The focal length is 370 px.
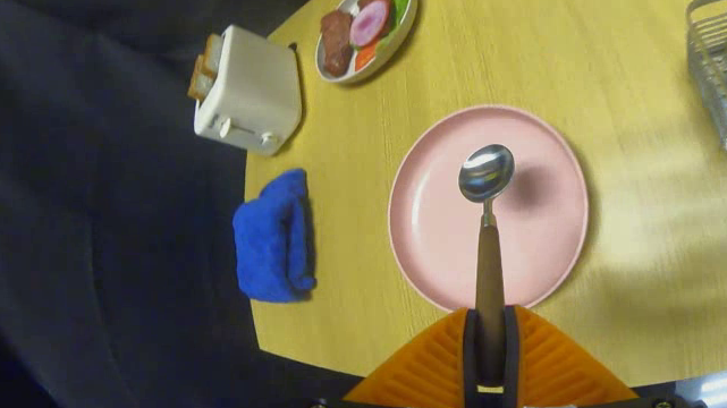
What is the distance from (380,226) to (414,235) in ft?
0.216

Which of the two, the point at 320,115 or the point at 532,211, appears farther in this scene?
the point at 320,115

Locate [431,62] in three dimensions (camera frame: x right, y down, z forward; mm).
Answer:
(74, -194, 414)

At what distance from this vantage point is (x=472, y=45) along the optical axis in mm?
371

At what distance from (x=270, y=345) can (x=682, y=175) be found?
67.1 centimetres

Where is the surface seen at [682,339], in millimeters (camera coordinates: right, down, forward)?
(208, 122, 174)

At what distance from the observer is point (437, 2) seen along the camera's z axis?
17.07 inches

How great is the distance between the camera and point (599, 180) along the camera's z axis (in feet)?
0.805

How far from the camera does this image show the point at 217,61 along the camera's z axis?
0.553m

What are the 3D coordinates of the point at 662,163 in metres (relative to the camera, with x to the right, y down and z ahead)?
(0.213, -0.030, 0.204)

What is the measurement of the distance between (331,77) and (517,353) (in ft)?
1.683

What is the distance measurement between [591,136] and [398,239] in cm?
21.3

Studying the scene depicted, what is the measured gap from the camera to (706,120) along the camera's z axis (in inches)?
6.93

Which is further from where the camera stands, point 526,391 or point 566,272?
point 566,272

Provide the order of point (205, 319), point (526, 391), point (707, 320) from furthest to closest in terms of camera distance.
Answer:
point (205, 319) > point (707, 320) > point (526, 391)

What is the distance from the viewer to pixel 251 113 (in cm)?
54.4

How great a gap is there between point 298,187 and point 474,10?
0.360 m

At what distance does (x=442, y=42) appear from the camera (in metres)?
0.407

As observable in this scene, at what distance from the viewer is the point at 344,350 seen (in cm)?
46.0

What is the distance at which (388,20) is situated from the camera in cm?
45.8

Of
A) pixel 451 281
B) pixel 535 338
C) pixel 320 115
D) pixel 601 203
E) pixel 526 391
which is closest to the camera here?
pixel 526 391

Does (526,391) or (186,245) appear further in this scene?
(186,245)

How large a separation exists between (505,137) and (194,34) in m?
0.991
